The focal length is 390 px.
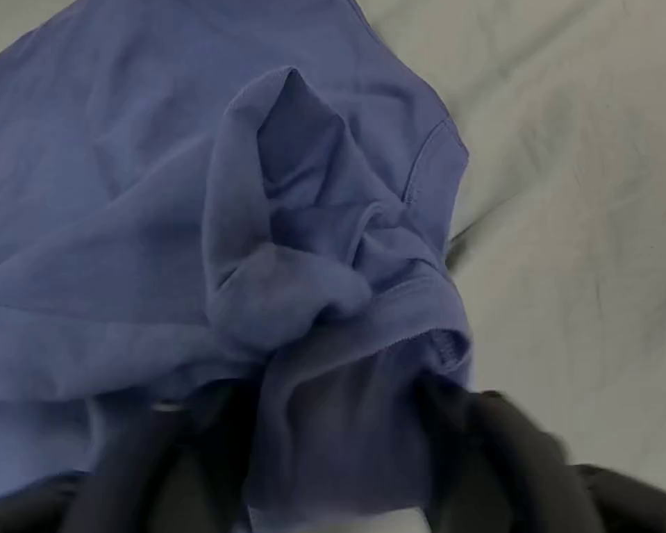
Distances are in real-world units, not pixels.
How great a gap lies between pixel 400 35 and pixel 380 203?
0.364ft

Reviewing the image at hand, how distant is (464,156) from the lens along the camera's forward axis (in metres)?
0.144

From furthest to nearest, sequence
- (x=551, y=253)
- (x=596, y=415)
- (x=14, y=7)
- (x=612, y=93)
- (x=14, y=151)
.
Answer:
(x=14, y=7)
(x=14, y=151)
(x=612, y=93)
(x=551, y=253)
(x=596, y=415)

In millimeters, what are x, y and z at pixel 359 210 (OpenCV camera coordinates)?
(9, -18, 130)

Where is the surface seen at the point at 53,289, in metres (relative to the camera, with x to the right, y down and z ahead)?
(-0.117, 0.013, 0.140)

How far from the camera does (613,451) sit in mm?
100

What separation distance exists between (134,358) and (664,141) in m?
0.249

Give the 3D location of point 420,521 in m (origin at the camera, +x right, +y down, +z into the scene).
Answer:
(0.028, 0.084, 0.111)

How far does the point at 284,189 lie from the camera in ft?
0.443

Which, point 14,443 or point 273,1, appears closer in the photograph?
point 14,443

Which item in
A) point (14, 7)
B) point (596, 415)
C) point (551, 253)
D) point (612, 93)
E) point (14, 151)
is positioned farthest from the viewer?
point (14, 7)

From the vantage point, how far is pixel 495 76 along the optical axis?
6.43 inches

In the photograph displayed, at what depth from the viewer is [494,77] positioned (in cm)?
16.3

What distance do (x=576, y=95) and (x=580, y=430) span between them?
14.9cm

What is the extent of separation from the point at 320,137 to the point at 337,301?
2.43 inches

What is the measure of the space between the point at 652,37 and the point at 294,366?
0.289 meters

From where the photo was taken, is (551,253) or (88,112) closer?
(551,253)

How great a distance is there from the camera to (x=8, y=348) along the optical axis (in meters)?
0.131

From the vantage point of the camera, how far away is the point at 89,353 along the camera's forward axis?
130 millimetres

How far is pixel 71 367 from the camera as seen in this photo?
12.8 cm

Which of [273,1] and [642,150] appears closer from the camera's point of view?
[642,150]

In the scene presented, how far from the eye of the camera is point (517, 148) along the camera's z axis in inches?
5.75

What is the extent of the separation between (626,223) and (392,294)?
10.2cm
